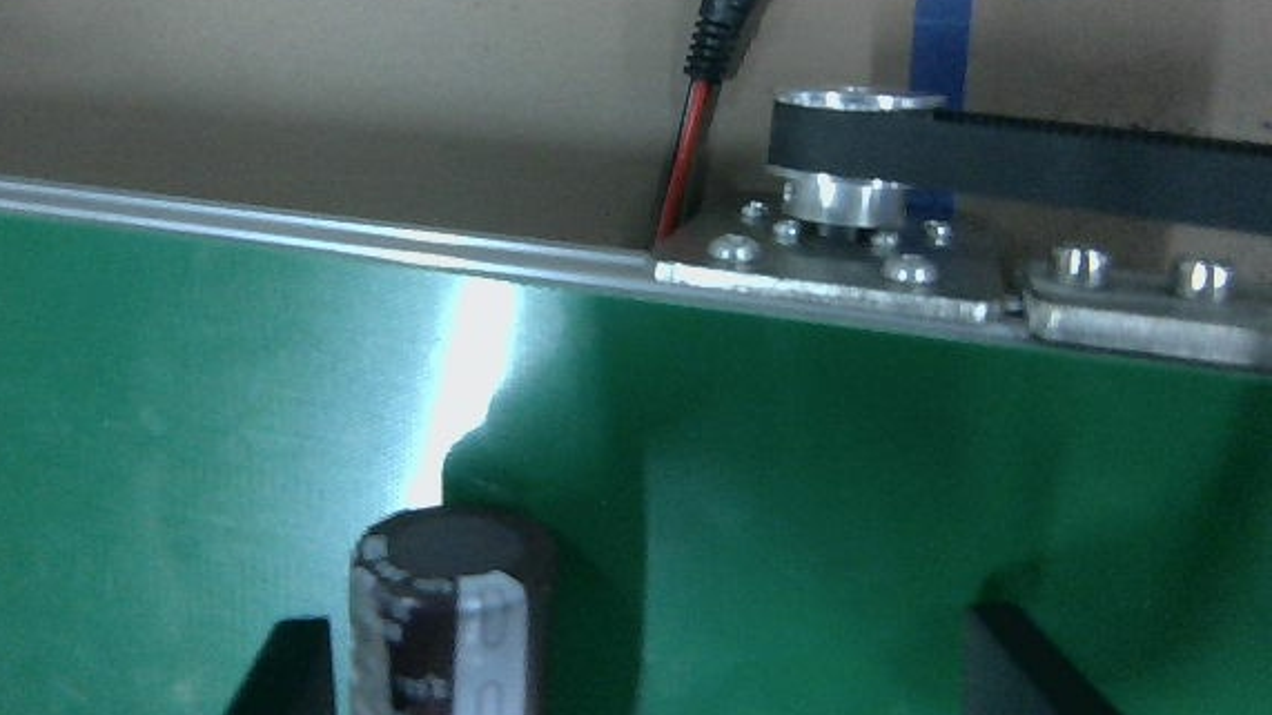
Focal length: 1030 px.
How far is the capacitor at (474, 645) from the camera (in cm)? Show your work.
Physical size: about 2.7 cm
Edges: (353, 645), (542, 645)
Size in the image = 542 - 353 = 189 px
Depth = focal length * physical size / size in the image = 1030 * 2.7 / 189 = 14.7 cm
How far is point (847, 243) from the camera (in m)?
0.160
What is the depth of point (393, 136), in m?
0.232
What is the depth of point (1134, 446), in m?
0.131
